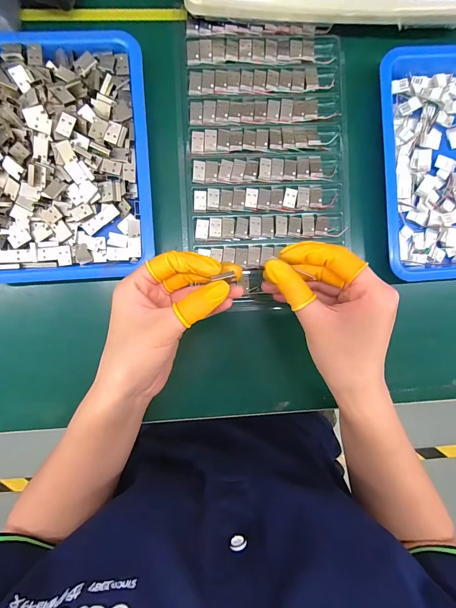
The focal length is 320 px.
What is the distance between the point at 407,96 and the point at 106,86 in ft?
0.939

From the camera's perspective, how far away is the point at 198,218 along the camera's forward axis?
1.016 ft

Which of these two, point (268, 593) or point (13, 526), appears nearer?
point (268, 593)

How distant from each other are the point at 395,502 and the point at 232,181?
0.321 metres

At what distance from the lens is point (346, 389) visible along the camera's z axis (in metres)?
0.228

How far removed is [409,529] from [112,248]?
0.364 m

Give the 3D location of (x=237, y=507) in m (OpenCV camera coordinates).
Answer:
(0.007, 0.146, 0.230)

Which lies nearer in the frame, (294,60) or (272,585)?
(272,585)

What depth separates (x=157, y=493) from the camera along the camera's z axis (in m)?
0.253

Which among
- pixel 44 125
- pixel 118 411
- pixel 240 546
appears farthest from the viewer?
pixel 44 125

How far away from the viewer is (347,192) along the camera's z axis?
32.4 centimetres

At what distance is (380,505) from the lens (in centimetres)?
28.4

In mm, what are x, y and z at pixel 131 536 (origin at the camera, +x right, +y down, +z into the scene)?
(-64, 155, 214)

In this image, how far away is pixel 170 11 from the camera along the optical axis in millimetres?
304

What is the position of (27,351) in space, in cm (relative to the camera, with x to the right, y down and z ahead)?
(-19.6, 4.6, 31.4)

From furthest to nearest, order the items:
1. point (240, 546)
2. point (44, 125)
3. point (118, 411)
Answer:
point (44, 125), point (118, 411), point (240, 546)

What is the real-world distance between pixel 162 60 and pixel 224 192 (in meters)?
0.142

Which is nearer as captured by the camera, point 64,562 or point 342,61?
point 64,562

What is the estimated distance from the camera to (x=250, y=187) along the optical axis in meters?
0.312

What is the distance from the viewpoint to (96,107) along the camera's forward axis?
28.4cm

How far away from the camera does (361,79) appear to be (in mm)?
346

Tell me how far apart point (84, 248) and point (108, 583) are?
25.2 centimetres

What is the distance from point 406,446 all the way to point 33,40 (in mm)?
475
